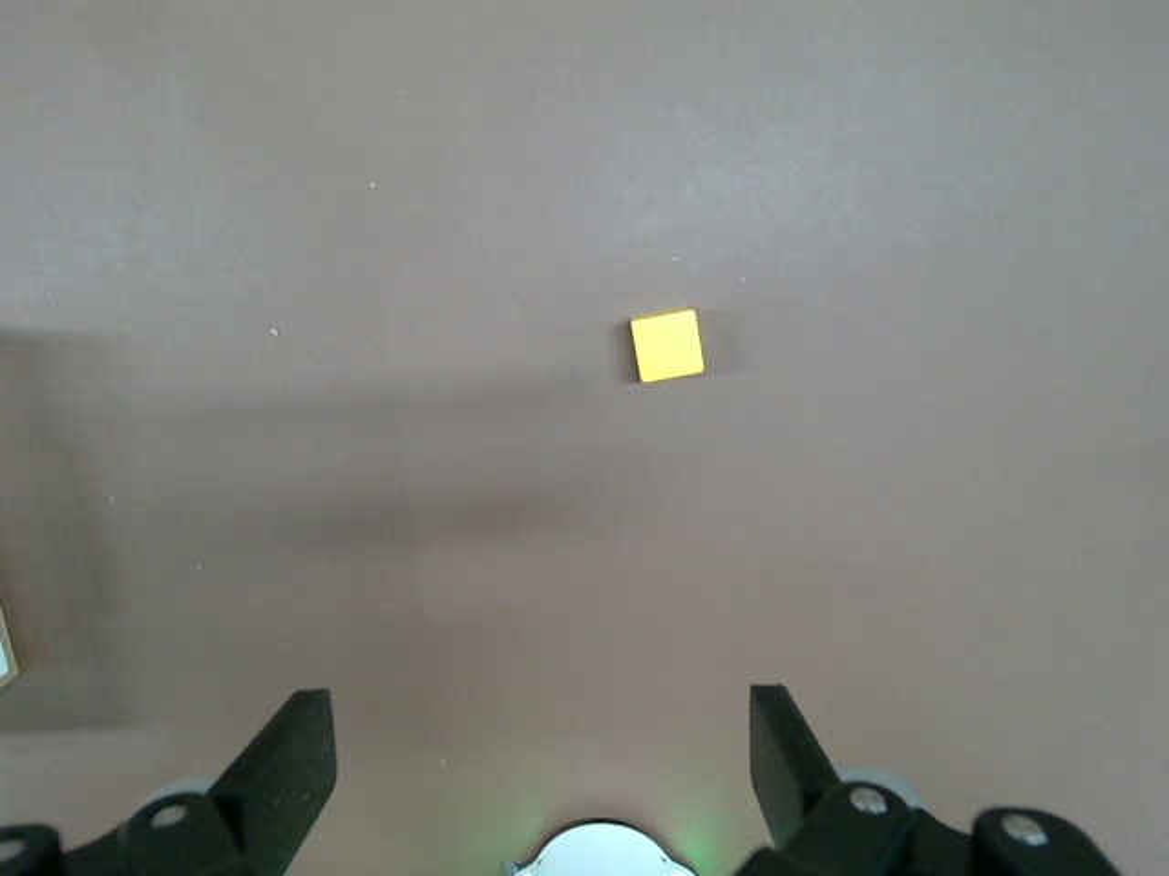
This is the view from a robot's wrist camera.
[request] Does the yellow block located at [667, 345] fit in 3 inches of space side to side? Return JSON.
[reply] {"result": true}
